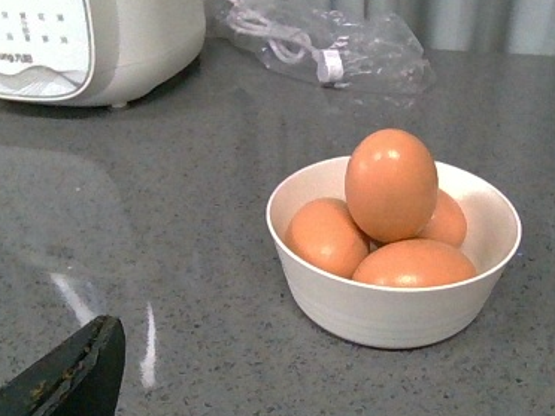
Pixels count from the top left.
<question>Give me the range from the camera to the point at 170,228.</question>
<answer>I'd estimate 35 cm.</answer>
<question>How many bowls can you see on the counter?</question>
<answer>There is one bowl on the counter.</answer>
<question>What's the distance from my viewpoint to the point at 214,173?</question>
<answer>It's 41 cm away.</answer>
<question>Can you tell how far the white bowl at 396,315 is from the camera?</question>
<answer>That's 24 cm.</answer>
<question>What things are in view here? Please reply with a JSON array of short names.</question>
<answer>["white bowl", "brown eggs", "white appliance with a control panel", "clear plastic bag with a white cable", "speckled grey countertop", "dark gripper finger"]</answer>
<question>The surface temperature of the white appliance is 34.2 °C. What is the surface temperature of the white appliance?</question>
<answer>The surface temperature of the white appliance is 34.2 °C.</answer>
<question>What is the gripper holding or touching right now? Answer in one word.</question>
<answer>Nothing</answer>
